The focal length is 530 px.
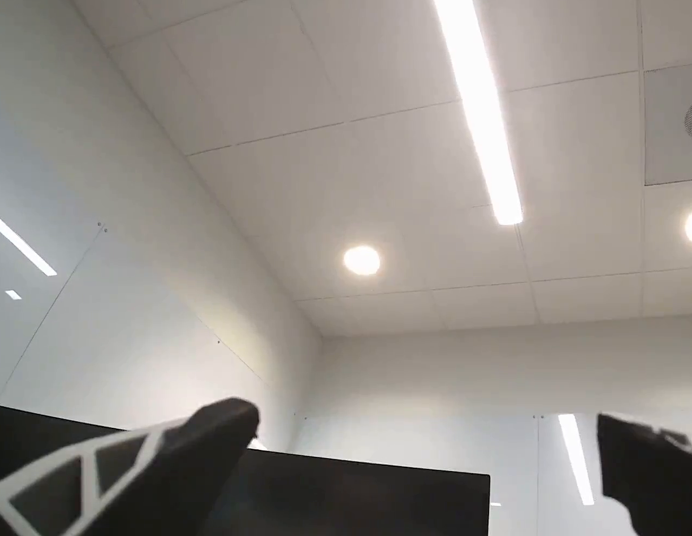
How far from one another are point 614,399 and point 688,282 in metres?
0.773

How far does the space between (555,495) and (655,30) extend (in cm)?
219.6

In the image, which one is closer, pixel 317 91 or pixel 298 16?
pixel 298 16

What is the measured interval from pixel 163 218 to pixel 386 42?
1.363 metres

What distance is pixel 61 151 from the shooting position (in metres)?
2.120

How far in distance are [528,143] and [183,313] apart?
183.9cm

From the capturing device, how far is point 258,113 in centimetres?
244.4

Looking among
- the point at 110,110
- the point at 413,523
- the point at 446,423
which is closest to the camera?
the point at 413,523

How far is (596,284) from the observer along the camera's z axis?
2794 mm

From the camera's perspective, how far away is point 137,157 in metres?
2.501

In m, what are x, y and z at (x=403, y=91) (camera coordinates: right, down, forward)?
(0.223, -0.738, 2.155)

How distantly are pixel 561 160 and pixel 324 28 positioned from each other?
1145 millimetres

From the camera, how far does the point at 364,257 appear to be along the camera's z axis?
10.109 ft

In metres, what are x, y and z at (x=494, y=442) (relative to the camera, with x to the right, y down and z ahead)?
(0.817, 0.986, 2.860)

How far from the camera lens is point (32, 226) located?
1.978 meters

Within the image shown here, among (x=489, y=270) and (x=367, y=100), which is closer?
(x=367, y=100)

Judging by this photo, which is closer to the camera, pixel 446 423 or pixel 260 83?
pixel 260 83

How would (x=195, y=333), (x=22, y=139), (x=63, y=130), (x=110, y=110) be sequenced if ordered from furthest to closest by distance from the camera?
(x=195, y=333) → (x=110, y=110) → (x=63, y=130) → (x=22, y=139)

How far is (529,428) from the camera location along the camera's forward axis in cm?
281.5

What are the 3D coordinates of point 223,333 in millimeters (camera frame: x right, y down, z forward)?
(-680, 356, 2947)

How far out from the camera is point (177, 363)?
260.9 centimetres

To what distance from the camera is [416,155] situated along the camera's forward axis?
2.403 meters

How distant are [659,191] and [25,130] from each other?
265.1 centimetres
